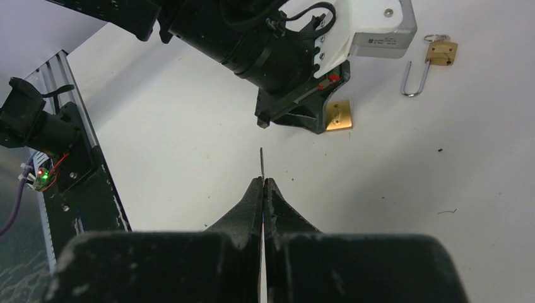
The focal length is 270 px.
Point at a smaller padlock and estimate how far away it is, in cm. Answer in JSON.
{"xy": [441, 50], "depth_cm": 32.6}
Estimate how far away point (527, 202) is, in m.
0.25
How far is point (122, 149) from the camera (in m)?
0.45
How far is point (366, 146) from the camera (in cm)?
31.8
